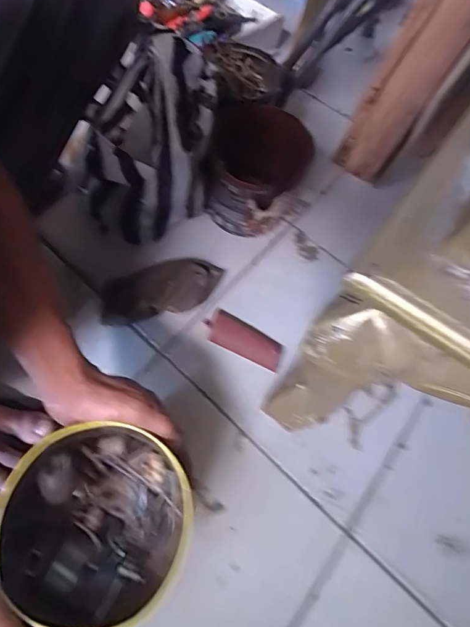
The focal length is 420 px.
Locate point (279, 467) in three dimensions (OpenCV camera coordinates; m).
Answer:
(0.052, 0.179, 0.555)

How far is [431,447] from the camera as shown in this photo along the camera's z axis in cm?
58.8

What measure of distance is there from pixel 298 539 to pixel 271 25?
2.895 ft

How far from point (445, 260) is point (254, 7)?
32.87 inches

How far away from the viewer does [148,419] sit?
39.6 cm

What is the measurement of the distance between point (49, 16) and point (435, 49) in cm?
47.4

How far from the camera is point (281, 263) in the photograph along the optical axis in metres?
0.666

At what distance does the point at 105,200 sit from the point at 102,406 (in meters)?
0.299

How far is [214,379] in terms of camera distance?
0.581 m

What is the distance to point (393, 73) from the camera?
1.869 feet

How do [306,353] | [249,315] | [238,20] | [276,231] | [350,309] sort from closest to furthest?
1. [350,309]
2. [306,353]
3. [249,315]
4. [276,231]
5. [238,20]

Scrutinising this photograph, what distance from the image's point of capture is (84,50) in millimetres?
384

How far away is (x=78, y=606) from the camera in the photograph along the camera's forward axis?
393 millimetres

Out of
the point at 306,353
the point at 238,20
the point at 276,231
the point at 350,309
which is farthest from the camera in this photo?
the point at 238,20

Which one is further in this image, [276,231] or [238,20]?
[238,20]

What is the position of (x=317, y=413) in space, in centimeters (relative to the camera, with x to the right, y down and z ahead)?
(9.0, 10.4, 49.9)

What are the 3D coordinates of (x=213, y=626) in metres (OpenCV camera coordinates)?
(-0.024, 0.303, 0.480)

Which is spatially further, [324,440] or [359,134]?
[359,134]

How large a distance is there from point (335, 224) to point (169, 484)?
0.460 metres

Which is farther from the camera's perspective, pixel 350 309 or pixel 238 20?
pixel 238 20

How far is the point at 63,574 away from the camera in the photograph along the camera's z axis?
0.400m

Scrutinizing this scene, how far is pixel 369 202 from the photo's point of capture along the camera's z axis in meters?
0.730

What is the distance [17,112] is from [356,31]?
33.04 inches
